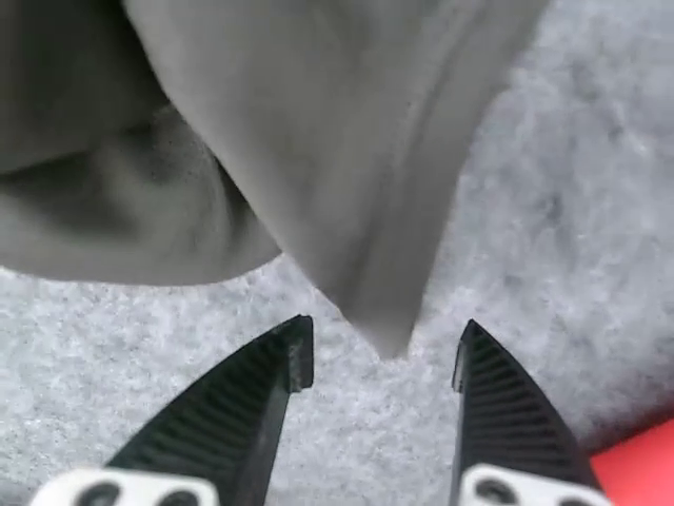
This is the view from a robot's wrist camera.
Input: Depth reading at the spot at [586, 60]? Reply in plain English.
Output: Close to 4.1 inches.
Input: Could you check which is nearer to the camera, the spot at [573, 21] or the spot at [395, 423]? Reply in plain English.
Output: The closer one is the spot at [573, 21].
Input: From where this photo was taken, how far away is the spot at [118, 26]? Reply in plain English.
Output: Maybe 4.0 inches.
